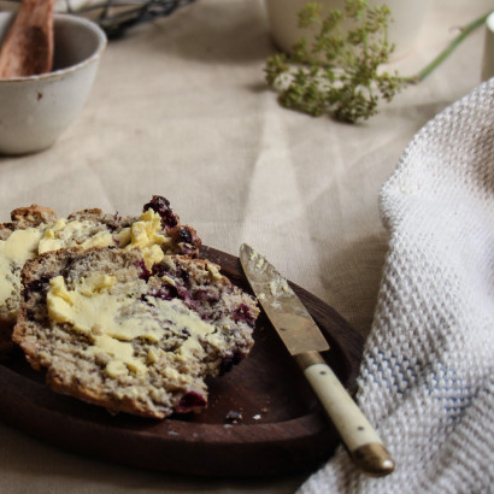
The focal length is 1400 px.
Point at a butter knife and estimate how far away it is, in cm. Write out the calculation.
Location: (315, 363)
Opposite edges: (242, 245), (382, 474)
Span in pixels = √((382 − 242)² + (474 − 245)²) = 268 px
Actual span ≈ 10.0 cm
Depth = focal length × actual span / span in pixels = 1400 × 10.0 / 268 = 52.2 cm
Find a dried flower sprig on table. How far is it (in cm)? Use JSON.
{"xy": [347, 63], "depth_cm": 72.8}
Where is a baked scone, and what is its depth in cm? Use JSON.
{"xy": [46, 235], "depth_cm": 57.2}
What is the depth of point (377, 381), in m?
0.518
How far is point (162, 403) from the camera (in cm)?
50.7
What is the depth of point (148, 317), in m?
0.528
